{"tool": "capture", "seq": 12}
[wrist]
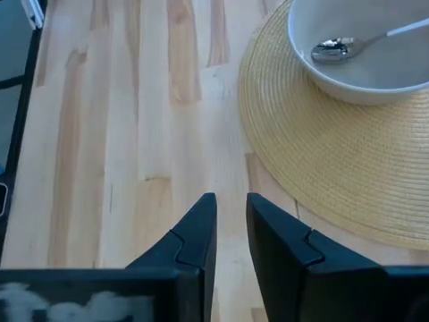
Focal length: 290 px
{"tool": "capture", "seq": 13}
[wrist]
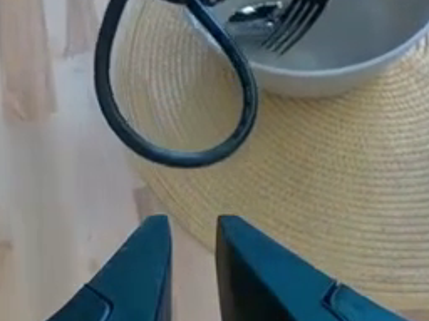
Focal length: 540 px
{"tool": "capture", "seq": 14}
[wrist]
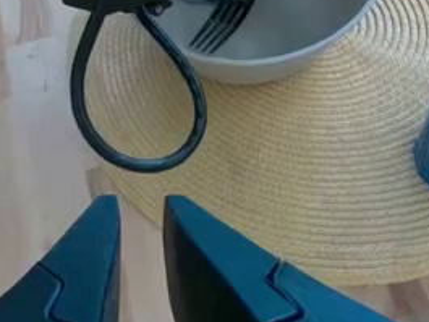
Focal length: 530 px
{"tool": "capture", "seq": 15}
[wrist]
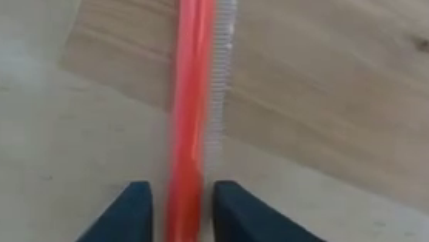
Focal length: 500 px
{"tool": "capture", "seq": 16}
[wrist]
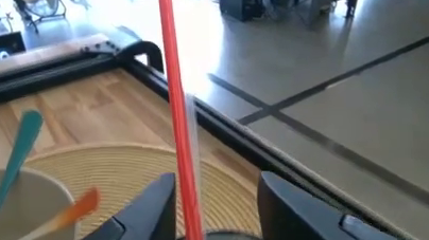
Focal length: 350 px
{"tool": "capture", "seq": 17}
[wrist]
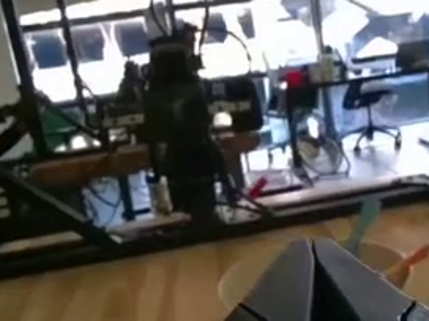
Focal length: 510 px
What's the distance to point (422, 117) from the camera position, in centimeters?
~498.8 cm
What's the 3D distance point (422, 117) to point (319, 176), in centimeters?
~150.0 cm
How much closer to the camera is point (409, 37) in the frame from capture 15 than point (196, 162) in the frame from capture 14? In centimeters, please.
26.1 cm
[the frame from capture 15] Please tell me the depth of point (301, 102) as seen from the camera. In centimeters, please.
~10.1 cm
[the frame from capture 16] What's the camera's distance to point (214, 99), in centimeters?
~231.5 cm
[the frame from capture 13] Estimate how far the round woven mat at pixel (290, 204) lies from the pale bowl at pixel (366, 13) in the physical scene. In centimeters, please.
~16.0 cm
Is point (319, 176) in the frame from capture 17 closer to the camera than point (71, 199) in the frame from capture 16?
No
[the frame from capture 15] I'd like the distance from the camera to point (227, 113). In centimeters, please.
~9.9 cm
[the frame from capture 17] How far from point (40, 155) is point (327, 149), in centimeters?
~311.4 cm
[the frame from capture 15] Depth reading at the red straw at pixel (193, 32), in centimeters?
~9.3 cm
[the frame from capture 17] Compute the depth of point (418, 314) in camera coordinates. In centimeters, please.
~6.8 cm
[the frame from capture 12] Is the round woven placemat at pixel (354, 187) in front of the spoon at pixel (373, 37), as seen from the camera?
Yes
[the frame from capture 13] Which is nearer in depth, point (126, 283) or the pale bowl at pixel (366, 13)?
Point (126, 283)
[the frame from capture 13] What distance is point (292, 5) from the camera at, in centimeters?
~38.2 cm
